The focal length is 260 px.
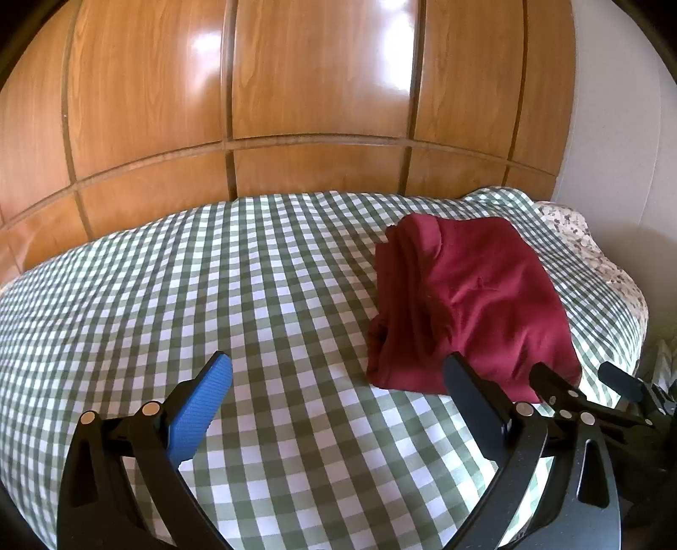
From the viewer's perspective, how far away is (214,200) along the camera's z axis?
0.505 m

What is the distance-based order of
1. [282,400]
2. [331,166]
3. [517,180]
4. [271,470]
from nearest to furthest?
1. [271,470]
2. [282,400]
3. [331,166]
4. [517,180]

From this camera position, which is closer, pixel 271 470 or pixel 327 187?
pixel 271 470

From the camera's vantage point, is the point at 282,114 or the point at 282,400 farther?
the point at 282,114

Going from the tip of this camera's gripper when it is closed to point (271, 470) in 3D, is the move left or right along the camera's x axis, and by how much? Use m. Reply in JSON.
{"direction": "left", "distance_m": 0.047}

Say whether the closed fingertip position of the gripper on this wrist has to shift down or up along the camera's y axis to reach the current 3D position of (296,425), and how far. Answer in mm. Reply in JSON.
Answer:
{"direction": "down", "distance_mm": 74}

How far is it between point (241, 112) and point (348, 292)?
42.5cm

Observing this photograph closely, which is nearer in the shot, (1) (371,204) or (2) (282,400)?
(2) (282,400)

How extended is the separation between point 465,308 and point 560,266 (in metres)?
0.380

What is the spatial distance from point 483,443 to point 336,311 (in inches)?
8.37

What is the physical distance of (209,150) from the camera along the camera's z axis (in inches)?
17.47

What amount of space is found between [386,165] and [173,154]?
49.0cm

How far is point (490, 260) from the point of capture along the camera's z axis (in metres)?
0.228

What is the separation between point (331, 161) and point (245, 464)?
56.4 centimetres

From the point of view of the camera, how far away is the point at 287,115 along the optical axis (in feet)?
1.494

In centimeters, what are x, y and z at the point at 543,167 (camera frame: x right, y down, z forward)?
(78.5, -43.3, 70.8)

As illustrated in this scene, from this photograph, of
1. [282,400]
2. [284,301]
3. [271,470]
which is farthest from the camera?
[284,301]

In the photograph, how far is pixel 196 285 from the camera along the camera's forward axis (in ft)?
0.965

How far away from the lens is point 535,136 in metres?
0.614

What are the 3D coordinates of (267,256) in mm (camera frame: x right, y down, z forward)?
(-98, -33, 349)

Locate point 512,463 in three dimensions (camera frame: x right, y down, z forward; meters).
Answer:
(0.045, 0.048, 0.044)

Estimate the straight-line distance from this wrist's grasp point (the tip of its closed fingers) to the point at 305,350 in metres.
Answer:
0.107

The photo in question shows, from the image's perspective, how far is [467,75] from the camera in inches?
18.65

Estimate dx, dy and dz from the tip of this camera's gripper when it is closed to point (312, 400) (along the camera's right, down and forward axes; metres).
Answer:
(-0.021, 0.060, 0.059)

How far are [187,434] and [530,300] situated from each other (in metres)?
0.257

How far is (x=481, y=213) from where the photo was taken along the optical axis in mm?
512

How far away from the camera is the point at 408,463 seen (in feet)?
0.481
